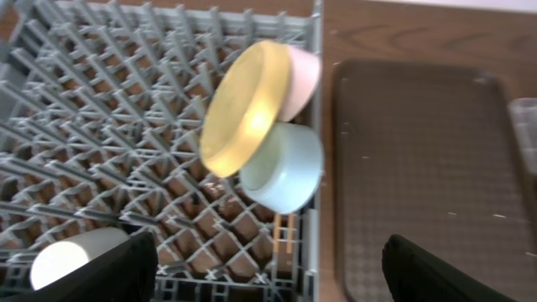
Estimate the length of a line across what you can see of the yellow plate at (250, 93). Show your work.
True size ≈ 16.2 cm
Opposite edges: (212, 171), (276, 43)
Apparent size = √((276 − 212)² + (171 − 43)²) = 143 px
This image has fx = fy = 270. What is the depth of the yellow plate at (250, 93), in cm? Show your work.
Depth = focal length × true size / apparent size = 270 × 16.2 / 143 = 30.6 cm
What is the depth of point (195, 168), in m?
0.420
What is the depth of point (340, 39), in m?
0.519
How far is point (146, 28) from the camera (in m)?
0.494
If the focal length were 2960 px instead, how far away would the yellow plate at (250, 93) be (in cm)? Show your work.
Depth = focal length × true size / apparent size = 2960 × 16.2 / 143 = 335.3 cm
